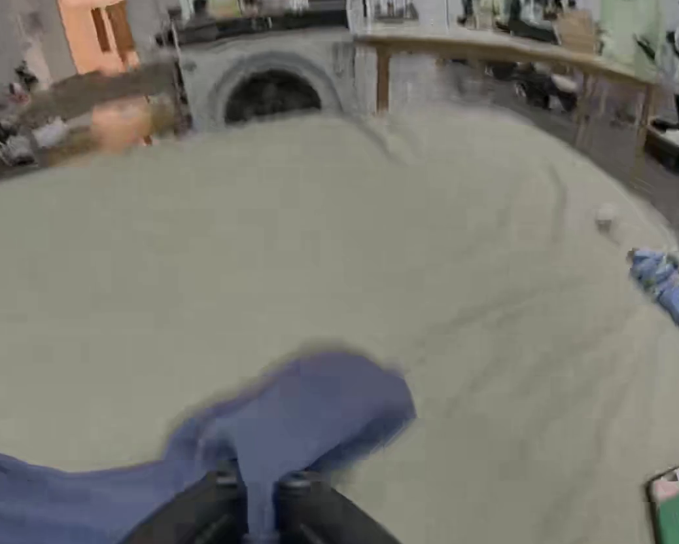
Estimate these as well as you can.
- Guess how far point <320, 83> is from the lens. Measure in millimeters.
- about 1193 mm
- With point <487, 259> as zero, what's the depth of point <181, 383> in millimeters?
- about -131 mm
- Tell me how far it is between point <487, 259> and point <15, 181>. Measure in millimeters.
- about 1099 mm
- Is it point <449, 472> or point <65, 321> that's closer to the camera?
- point <449, 472>
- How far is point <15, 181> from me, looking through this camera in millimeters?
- about 719 mm
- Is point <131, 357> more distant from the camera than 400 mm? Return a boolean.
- false
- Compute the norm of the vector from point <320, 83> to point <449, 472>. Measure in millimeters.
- about 1250 mm
